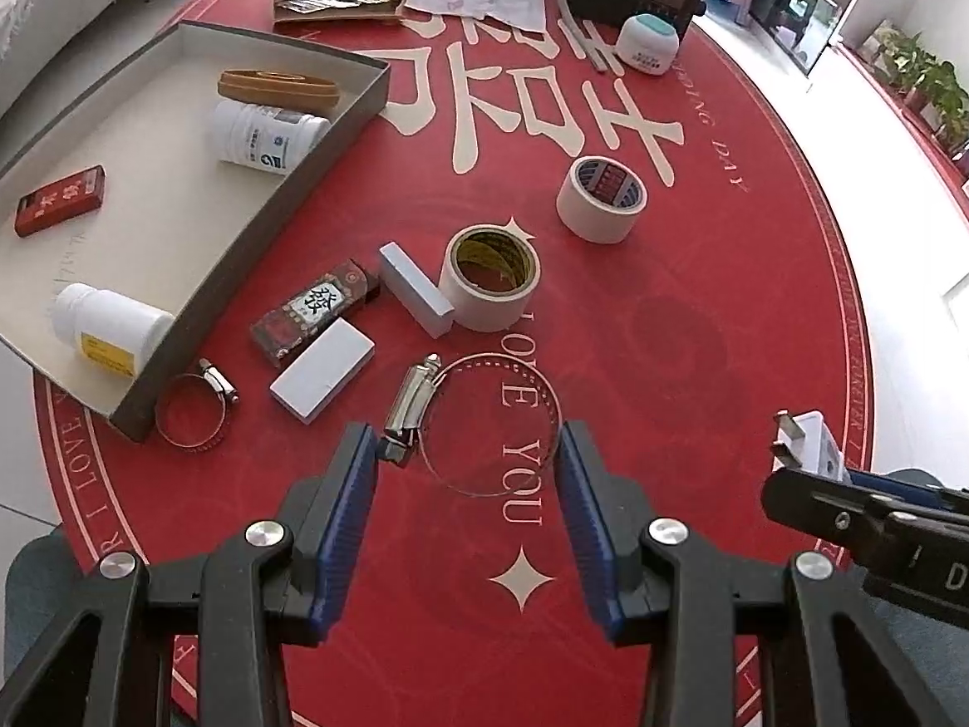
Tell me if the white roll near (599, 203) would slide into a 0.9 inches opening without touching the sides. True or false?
False
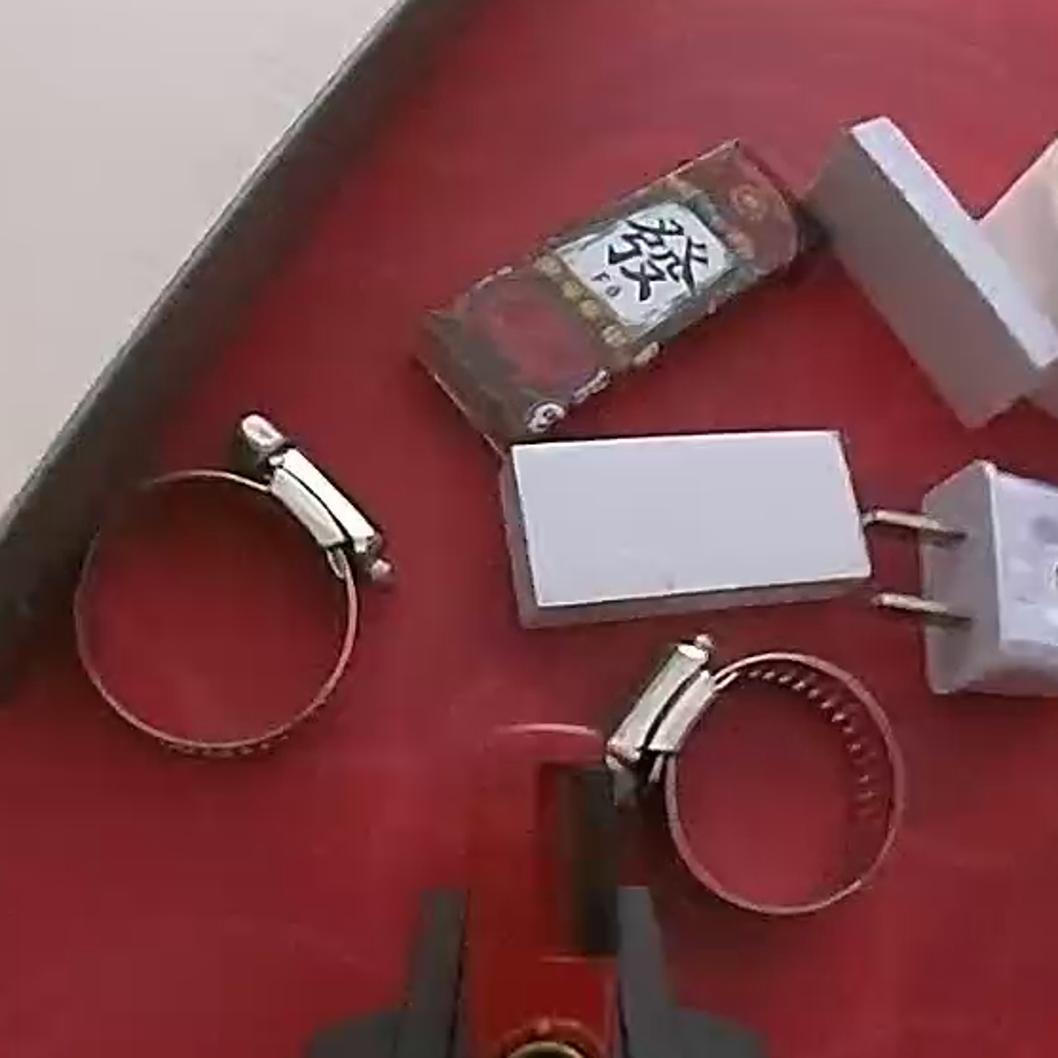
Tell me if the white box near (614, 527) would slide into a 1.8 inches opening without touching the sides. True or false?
True
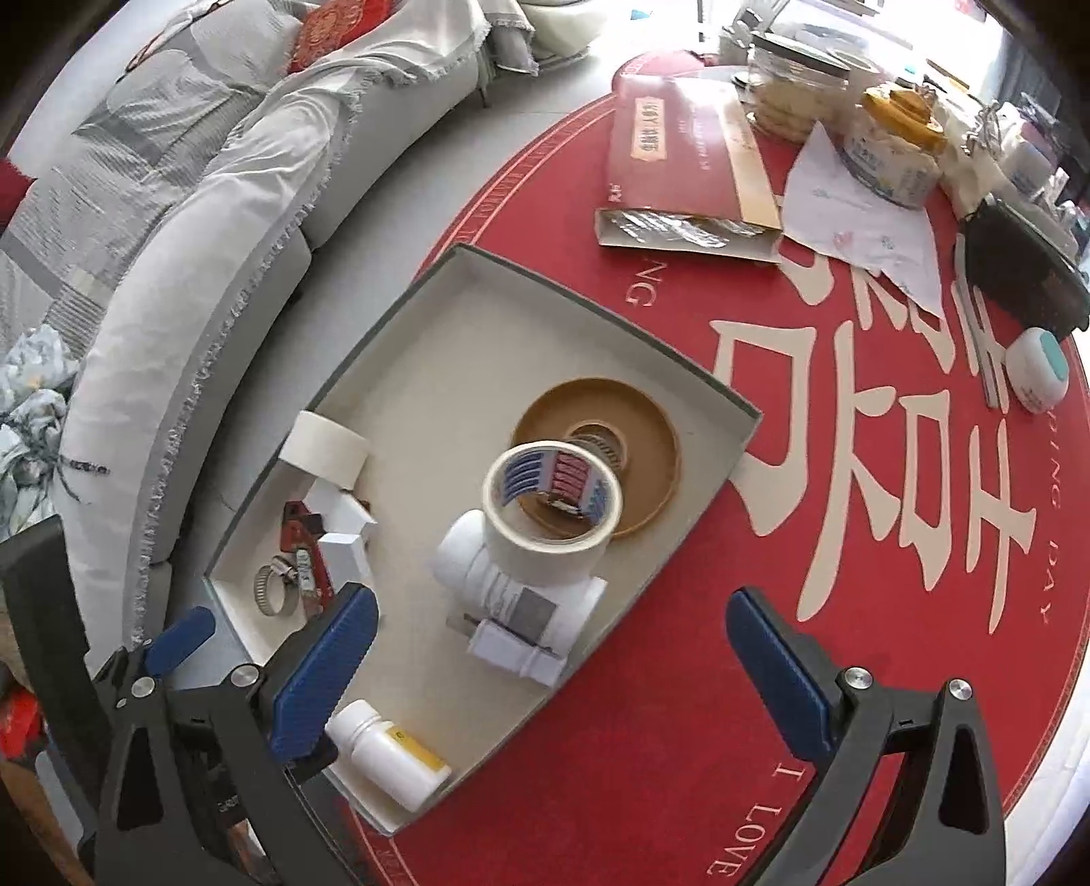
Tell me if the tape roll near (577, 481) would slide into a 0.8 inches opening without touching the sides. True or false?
False
